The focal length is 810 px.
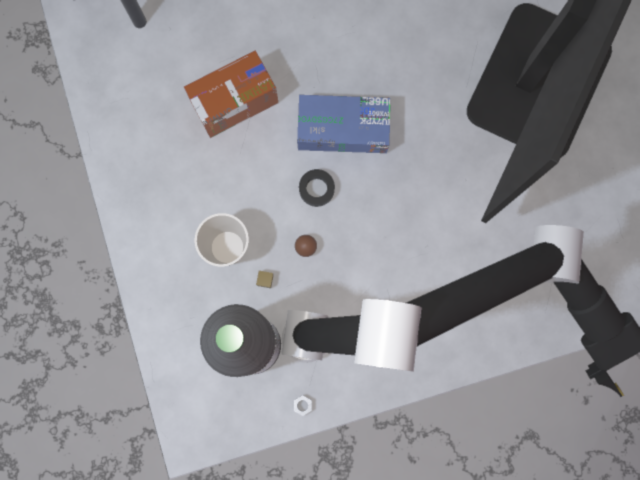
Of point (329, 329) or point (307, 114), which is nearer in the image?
point (329, 329)

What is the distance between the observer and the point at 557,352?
1205mm

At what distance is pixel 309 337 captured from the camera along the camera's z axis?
953 mm

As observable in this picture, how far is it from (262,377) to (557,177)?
545mm

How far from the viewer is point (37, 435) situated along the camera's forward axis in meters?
1.959

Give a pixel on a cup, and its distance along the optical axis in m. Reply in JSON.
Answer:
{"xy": [221, 239], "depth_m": 1.225}

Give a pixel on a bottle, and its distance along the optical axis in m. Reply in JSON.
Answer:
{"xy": [239, 341], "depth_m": 0.897}

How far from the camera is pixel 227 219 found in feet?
3.834

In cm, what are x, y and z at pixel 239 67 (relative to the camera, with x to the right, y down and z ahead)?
(-11.9, -25.6, 119.5)

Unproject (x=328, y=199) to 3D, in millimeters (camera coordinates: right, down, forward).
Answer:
(13, -61, 1220)

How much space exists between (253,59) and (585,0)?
0.473m

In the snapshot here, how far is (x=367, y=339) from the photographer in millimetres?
724

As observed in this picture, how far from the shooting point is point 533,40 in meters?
1.268

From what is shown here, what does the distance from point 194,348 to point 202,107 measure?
358mm

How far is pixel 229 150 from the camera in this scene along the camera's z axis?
1250mm

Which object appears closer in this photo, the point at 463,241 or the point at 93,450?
the point at 463,241

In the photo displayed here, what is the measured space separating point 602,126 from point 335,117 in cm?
42.1

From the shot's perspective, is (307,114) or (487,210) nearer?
(487,210)

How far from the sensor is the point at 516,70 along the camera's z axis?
1.261 m
